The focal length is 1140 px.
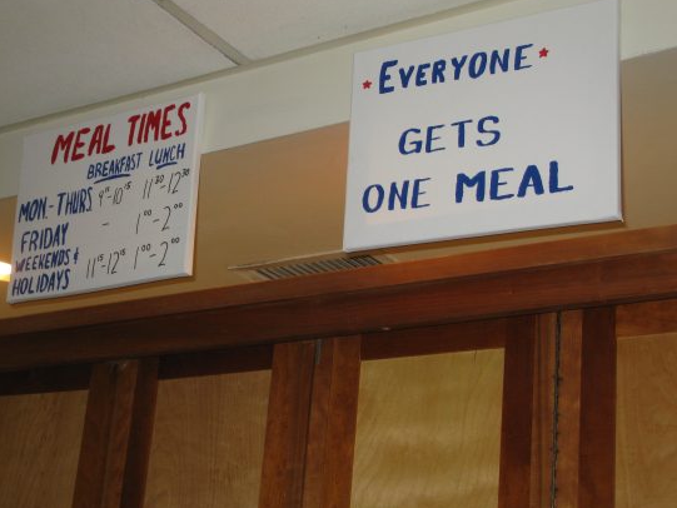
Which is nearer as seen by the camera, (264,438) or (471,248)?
(264,438)

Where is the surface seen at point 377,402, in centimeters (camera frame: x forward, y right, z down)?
(259, 9, 34)

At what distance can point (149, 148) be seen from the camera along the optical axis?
303cm

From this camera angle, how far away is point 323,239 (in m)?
3.86

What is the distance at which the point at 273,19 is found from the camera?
2.75m

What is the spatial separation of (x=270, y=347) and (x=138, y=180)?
1.94 feet

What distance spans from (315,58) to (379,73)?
274 millimetres

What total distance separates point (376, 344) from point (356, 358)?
59 millimetres

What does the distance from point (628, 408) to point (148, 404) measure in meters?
1.30

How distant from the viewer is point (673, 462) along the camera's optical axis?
2179 mm

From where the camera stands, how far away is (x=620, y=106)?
2.33 metres

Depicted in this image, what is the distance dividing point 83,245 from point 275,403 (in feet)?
2.37

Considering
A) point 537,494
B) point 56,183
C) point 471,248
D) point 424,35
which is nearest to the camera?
point 537,494

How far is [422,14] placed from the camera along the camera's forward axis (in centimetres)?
268

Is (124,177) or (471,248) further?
(471,248)

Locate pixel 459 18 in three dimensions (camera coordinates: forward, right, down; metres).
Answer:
(2.65, 0.28, -0.55)

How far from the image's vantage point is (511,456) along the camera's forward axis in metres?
2.35

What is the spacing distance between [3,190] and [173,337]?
864 millimetres

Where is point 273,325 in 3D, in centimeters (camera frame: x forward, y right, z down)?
(279, -16, 18)

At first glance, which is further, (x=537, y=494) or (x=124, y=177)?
(x=124, y=177)

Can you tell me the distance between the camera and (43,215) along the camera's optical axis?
3177 mm

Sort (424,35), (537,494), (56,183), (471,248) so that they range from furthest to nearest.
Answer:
(471,248) → (56,183) → (424,35) → (537,494)

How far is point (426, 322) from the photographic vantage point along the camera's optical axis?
255 cm
